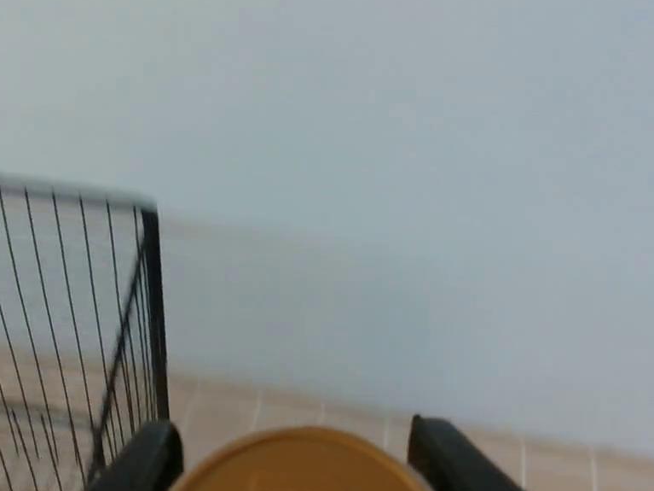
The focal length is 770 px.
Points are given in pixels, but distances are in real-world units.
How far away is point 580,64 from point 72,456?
1.328 feet

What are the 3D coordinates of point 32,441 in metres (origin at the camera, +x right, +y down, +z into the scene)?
(-0.209, 0.139, 0.533)

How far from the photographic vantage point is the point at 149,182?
1.585 ft

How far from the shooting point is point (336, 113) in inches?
17.23

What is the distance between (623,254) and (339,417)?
227 mm

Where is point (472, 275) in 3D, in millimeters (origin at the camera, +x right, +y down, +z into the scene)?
(92, 19, 496)

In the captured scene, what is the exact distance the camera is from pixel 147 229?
1.180ft

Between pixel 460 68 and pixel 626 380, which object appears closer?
pixel 460 68

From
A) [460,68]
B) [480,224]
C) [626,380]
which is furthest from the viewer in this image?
[626,380]

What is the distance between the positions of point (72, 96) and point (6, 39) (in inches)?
1.82

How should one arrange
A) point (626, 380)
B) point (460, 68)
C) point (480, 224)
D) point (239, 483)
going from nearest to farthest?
1. point (239, 483)
2. point (460, 68)
3. point (480, 224)
4. point (626, 380)

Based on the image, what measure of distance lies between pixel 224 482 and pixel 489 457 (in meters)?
0.511

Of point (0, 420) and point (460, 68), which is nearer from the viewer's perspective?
point (460, 68)

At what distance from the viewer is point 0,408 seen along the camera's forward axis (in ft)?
1.808

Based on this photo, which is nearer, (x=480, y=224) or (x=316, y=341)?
(x=480, y=224)

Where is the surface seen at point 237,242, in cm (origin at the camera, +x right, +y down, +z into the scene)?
(-5.9, -0.2, 50.5)

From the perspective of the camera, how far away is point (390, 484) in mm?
79

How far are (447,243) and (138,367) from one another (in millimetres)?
201

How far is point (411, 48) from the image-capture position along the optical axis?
1.343 feet

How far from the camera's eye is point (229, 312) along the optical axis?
1.785ft

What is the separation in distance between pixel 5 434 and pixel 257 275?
21.6cm

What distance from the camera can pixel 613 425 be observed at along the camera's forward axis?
22.12 inches

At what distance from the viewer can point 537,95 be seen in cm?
41.7
